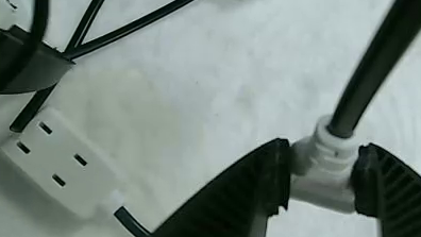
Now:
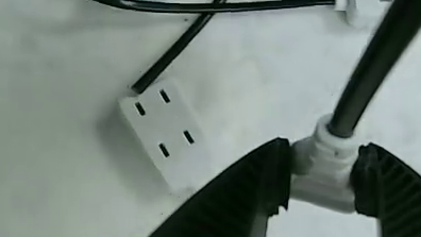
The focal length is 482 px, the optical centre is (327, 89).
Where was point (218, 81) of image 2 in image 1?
[103, 98]
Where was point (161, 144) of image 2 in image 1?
[54, 175]
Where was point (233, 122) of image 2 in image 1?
[128, 135]
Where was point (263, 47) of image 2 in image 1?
[142, 52]
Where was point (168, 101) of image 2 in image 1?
[50, 132]
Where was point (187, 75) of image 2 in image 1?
[69, 101]
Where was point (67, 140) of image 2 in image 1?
out of view
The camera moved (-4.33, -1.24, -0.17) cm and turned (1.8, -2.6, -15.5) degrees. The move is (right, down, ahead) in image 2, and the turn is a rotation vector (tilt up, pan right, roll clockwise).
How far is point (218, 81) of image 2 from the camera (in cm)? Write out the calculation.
Same point in image 1: (103, 98)
Lens distortion: small
With the camera's turn undone = (103, 98) rotated by (-1.8, 2.6, 15.5) degrees = (133, 57)
Parallax in x = 133 - 218 = -85 px
Pixels from centre = 133 - 327 = -194 px
Depth = (focal length × move right - pixels from centre × move ahead) / parallax = (482 × (-4.33) - (-194) × (-0.17)) / (-85) = (-2087.06 - 32.98) / (-85) = -2120.04 / (-85) = 24.9 cm
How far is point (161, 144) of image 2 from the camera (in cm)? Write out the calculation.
Same point in image 1: (54, 175)
Lens distortion: small
With the camera's turn undone = (54, 175) rotated by (-1.8, 2.6, 15.5) degrees = (66, 116)
Parallax in x = 66 - 161 = -95 px
Pixels from centre = 66 - 327 = -261 px
Depth = (focal length × move right - pixels from centre × move ahead) / parallax = (482 × (-4.33) - (-261) × (-0.17)) / (-95) = (-2087.06 - 44.37) / (-95) = -2131.43 / (-95) = 22.4 cm
